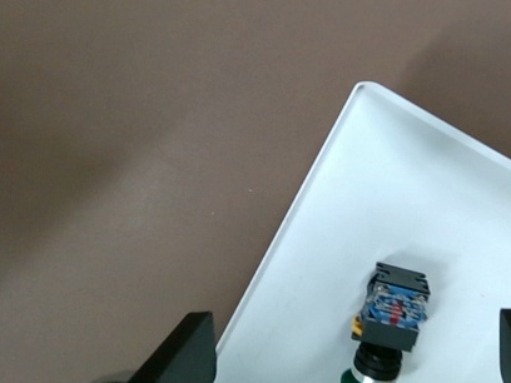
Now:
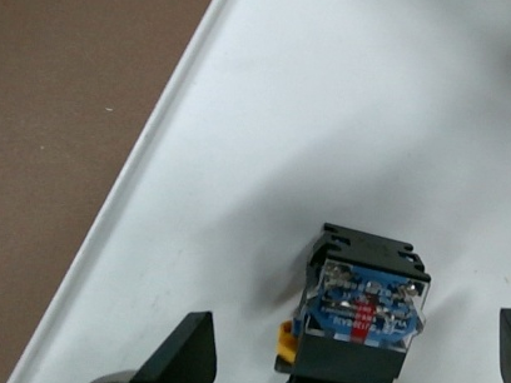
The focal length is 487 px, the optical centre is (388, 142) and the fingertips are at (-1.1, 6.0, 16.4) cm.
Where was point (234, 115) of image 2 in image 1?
[330, 207]
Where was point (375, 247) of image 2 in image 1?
[403, 275]
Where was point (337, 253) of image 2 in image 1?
[382, 278]
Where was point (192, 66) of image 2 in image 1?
[309, 182]
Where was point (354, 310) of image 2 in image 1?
[391, 308]
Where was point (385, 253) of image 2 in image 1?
[408, 279]
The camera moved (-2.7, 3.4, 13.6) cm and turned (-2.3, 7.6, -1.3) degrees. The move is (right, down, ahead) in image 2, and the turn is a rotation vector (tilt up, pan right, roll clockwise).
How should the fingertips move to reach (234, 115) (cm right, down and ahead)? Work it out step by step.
Same point in image 1: (330, 207)
Lens distortion: small
With the camera's turn undone = (330, 207) rotated by (2.3, -7.6, 1.3) degrees = (262, 186)
Disparity in y = 186 − 115 = 71 px
Pixels from centre = 186 − 142 = 44 px
Depth = (focal length × move down − pixels from centre × move ahead) / disparity = (487 × 3.4 − 44 × 13.6) / 71 = (1655.8 − 598.4) / 71 = 1057.4 / 71 = 14.9 cm
Right of the camera = (x − centre x) × depth / focal length = (234 − 388) × 14.9 / 487 = -4.7 cm
Down from the camera = (y − centre y) × depth / focal length = (115 − 142) × 14.9 / 487 = -0.8 cm
Offset = (right, down, depth) − fingertips = (-4.7, -0.8, 14.9) − (-1.1, 6.0, 16.4) = (-3.6, -6.8, -1.5) cm
Would closing now pinch that exact spot? no
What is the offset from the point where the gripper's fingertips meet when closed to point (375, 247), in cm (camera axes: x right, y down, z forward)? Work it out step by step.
Same point in image 1: (403, 275)
Lens distortion: small
With the camera's turn undone = (403, 275) rotated by (2.3, -7.6, 1.3) degrees = (336, 254)
Disparity in x = 336 − 375 = -39 px
Pixels from centre = 336 − 388 = -52 px
Depth = (focal length × move right − pixels from centre × move ahead) / disparity = (487 × (-2.7) − (-52) × 13.6) / (-39) = (-1314.9 − (-707.2)) / (-39) = -607.7 / (-39) = 15.6 cm
Right of the camera = (x − centre x) × depth / focal length = (375 − 388) × 15.6 / 487 = -0.4 cm
Down from the camera = (y − centre y) × depth / focal length = (247 − 142) × 15.6 / 487 = 3.4 cm
Offset = (right, down, depth) − fingertips = (-0.4, 3.4, 15.6) − (-1.1, 6.0, 16.4) = (0.7, -2.6, -0.8) cm
Would closing now pinch that exact spot? no
